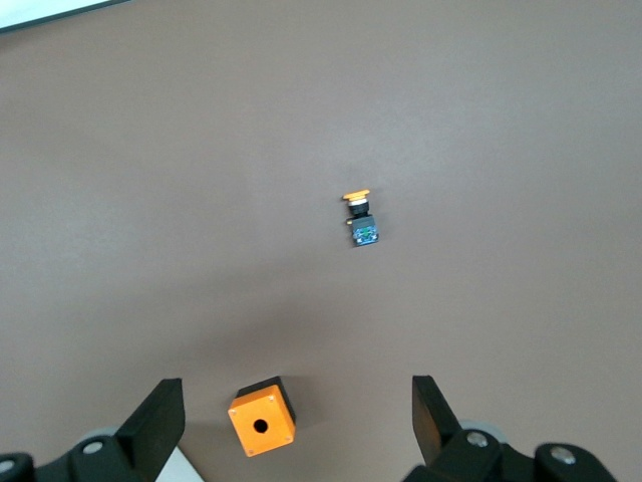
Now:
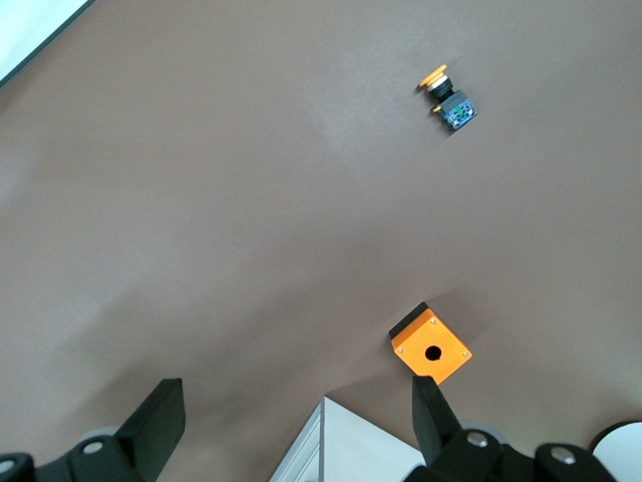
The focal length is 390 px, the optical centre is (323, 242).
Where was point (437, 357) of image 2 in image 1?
[263, 431]
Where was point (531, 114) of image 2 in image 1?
[426, 259]
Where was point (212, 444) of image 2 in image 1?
[38, 427]
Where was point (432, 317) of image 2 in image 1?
[272, 395]
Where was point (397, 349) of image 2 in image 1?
[231, 410]
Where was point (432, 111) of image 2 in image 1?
[346, 222]
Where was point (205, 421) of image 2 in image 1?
[41, 403]
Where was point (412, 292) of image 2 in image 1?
[272, 364]
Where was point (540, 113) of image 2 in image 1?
[433, 261]
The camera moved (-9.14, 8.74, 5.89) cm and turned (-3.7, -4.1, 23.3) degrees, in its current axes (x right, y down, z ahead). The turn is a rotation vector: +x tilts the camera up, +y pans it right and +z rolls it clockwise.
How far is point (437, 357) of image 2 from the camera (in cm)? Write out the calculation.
Same point in image 1: (263, 431)
Lens distortion: small
Corrected for the turn = (263, 431) rotated by (3.7, 4.1, -23.3) degrees = (364, 404)
Parallax in x = 364 - 437 = -73 px
Pixels from centre = 364 - 323 = 41 px
Depth = (focal length * move right - pixels from centre * move ahead) / parallax = (390 * (-9.14) - 41 * 5.89) / (-73) = (-3564.6 - 241.49) / (-73) = -3806.09 / (-73) = 52.1 cm
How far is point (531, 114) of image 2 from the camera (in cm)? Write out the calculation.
Same point in image 1: (426, 259)
Lens distortion: small
Corrected for the turn = (426, 259) rotated by (3.7, 4.1, -23.3) degrees = (449, 186)
Parallax in x = 449 - 531 = -82 px
Pixels from centre = 449 - 323 = 126 px
Depth = (focal length * move right - pixels from centre * move ahead) / parallax = (390 * (-9.14) - 126 * 5.89) / (-82) = (-3564.6 - 742.14) / (-82) = -4306.74 / (-82) = 52.5 cm
